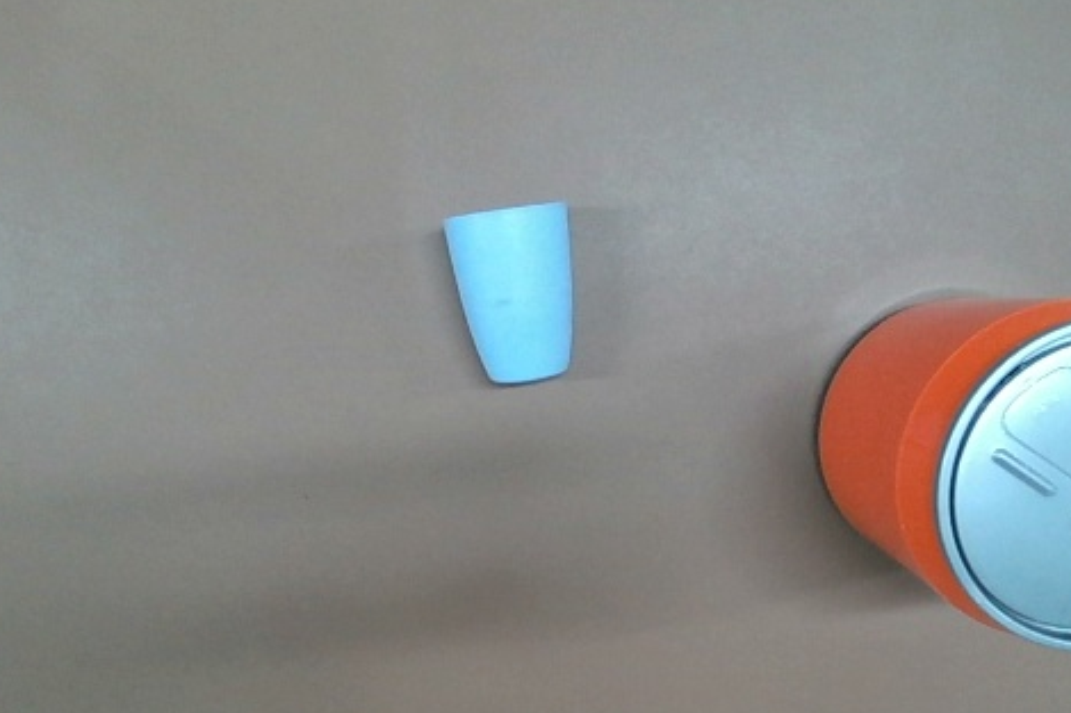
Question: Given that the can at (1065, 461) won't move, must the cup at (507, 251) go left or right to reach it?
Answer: right

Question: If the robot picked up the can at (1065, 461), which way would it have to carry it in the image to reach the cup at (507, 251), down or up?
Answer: up

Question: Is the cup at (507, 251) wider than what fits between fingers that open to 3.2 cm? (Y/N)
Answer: Y

